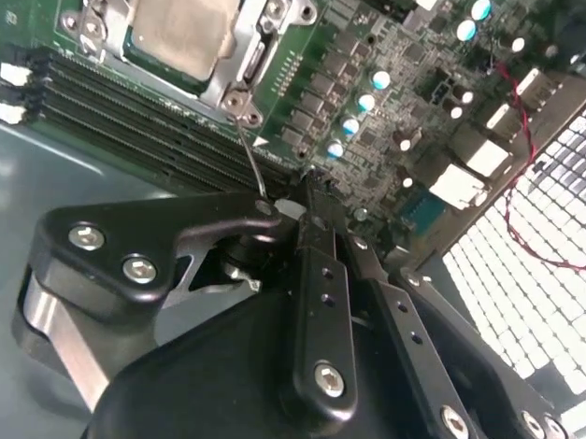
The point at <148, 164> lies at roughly 0.207 metres from the camera.
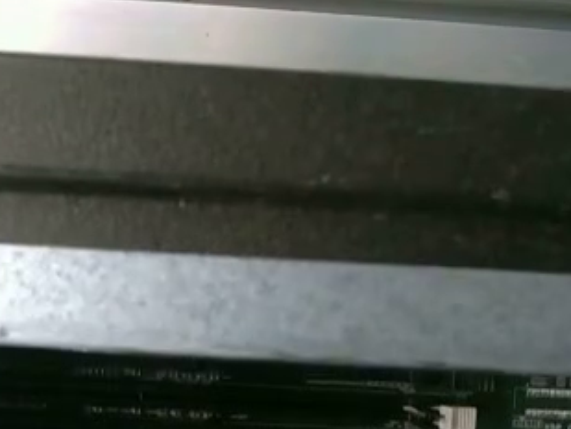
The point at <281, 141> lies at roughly 0.046 metres from the camera.
